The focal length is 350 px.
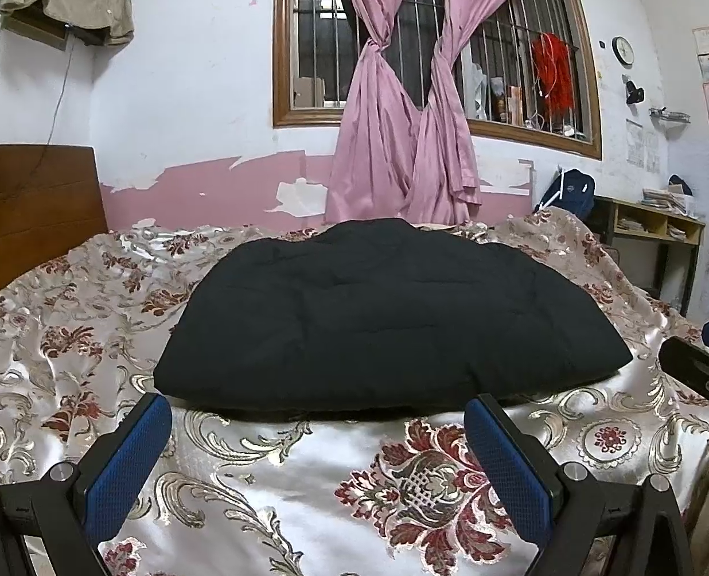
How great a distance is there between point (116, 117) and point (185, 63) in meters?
0.42

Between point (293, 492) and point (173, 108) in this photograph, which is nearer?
point (293, 492)

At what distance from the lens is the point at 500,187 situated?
1551 mm

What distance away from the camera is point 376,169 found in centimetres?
142.5

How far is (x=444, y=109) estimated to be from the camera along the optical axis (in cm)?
139.1

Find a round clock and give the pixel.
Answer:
[622,50]

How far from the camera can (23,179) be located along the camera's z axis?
0.78 m

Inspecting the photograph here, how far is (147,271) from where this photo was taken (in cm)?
95.3

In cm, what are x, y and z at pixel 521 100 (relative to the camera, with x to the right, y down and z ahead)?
(87.1, -94.5, 147.4)

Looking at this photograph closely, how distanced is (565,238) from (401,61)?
105.2cm

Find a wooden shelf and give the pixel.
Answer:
[662,230]

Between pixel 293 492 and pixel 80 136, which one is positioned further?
pixel 80 136

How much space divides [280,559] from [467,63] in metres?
1.84

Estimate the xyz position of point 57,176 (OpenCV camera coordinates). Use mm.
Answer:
(-1154, -454, 979)

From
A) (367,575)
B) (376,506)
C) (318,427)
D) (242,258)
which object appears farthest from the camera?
(242,258)

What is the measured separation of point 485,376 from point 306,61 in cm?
158.3

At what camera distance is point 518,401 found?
357 mm

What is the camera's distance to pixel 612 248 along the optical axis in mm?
1218

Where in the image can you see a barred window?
(439, 23)

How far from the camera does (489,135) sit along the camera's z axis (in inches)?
58.13
